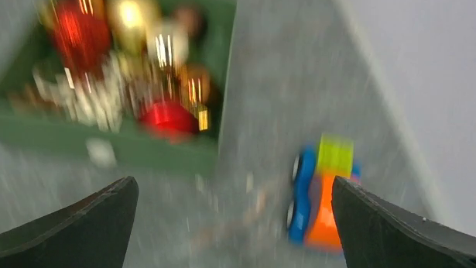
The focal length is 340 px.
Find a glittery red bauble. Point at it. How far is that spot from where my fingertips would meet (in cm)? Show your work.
Where the fingertips would meet: at (234, 184), depth ≈ 14.9 cm
Glittery red bauble: at (82, 32), depth ≈ 30.1 cm
Ahead = object depth − fingertip depth = 30.1 − 14.9 = 15.2 cm
Right of the fingertips ≈ -13.9 cm
Down from the fingertips ≈ -12.0 cm
Straight-line distance = √(ahead² + right² + down²) = √(15.2² + (-13.9)² + (-12.0)²) = 23.8 cm
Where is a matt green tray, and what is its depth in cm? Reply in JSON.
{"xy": [43, 132], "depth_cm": 25.6}
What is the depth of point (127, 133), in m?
0.24
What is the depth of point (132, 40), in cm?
32.9
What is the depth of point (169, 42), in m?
0.32
